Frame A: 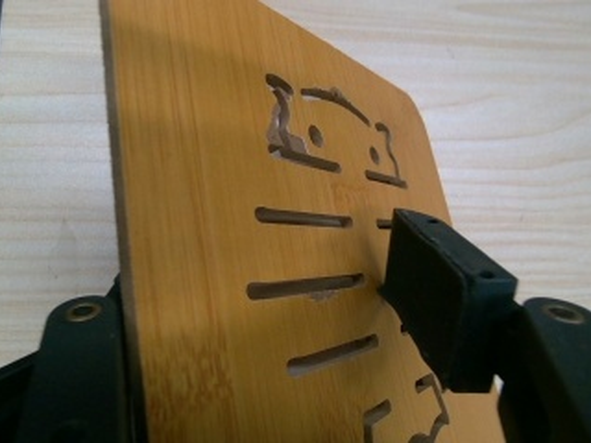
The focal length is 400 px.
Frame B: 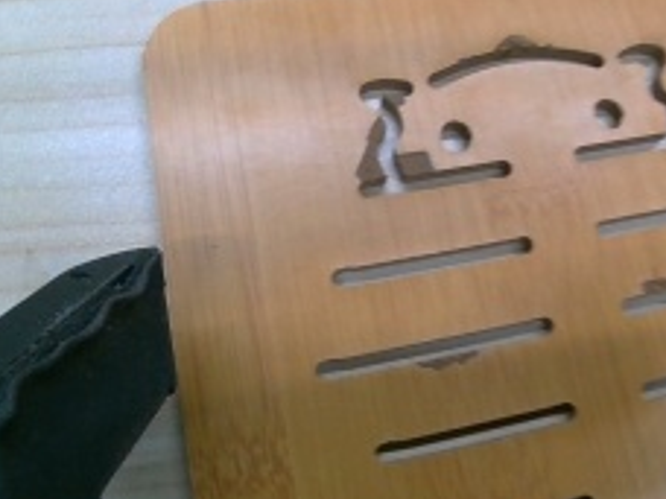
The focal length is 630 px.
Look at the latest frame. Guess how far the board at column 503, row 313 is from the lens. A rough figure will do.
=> 98 mm.
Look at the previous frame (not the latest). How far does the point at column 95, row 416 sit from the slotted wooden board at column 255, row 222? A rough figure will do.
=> 45 mm.
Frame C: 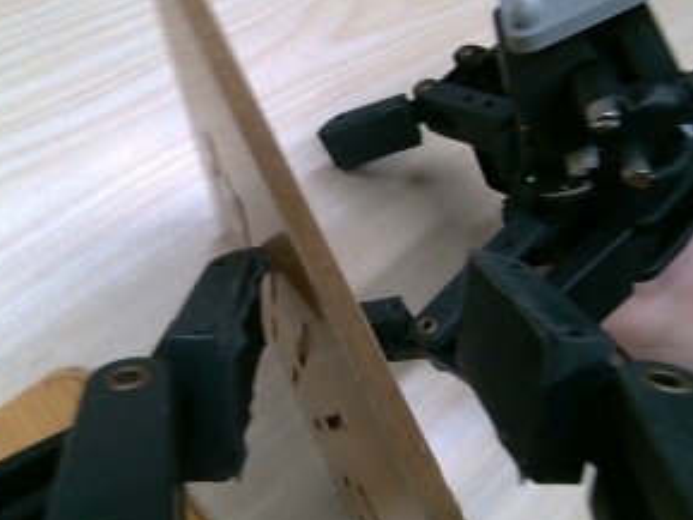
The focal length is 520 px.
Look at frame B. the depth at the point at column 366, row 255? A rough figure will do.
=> 115 mm.
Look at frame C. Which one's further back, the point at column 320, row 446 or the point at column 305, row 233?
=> The point at column 320, row 446.
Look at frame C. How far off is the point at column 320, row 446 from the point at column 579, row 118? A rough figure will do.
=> 130 mm.
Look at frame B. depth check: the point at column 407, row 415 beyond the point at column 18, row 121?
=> No.
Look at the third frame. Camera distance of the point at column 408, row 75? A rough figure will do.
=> 272 mm.
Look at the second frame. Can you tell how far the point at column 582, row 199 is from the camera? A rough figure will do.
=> 117 mm.
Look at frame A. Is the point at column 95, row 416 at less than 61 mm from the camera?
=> Yes.
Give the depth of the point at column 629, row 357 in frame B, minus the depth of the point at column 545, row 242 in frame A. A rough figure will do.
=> -83 mm.
